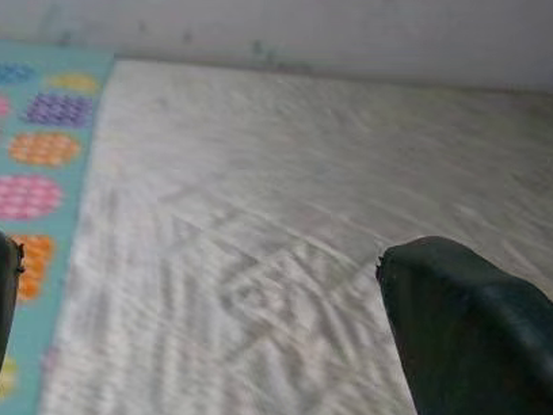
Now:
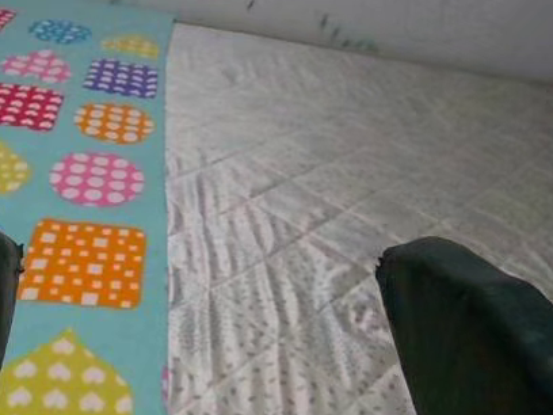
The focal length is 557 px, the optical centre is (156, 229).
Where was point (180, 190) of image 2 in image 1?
[94, 202]
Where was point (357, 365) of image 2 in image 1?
[227, 337]
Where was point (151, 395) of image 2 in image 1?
[30, 369]
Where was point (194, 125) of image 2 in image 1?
[118, 146]
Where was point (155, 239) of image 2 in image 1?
[60, 243]
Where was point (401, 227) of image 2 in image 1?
[296, 220]
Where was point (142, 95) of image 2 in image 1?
[74, 124]
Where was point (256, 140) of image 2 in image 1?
[175, 155]
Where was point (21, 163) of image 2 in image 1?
out of view
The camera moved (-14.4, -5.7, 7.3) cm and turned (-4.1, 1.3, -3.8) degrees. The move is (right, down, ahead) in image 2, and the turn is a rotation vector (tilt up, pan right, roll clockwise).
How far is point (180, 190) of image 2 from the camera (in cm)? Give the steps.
Same point in image 1: (94, 202)
Lens distortion: small
Without the rotation = (94, 202) rotated by (4.1, -1.3, 3.8) degrees = (84, 157)
Disparity in x = 84 - 180 = -96 px
Pixels from centre = 84 - 156 = -72 px
Depth = (focal length * move right - pixels from centre * move ahead) / disparity = (557 * (-14.4) - (-72) * 7.3) / (-96) = (-8020.8 - (-525.6)) / (-96) = -7495.2 / (-96) = 78.1 cm
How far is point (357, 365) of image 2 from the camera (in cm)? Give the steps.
Same point in image 1: (227, 337)
Lens distortion: small
Without the rotation = (227, 337) rotated by (4.1, -1.3, 3.8) degrees = (208, 300)
Disparity in x = 208 - 357 = -149 px
Pixels from centre = 208 - 156 = 52 px
Depth = (focal length * move right - pixels from centre * move ahead) / disparity = (557 * (-14.4) - 52 * 7.3) / (-149) = (-8020.8 - 379.6) / (-149) = -8400.4 / (-149) = 56.4 cm
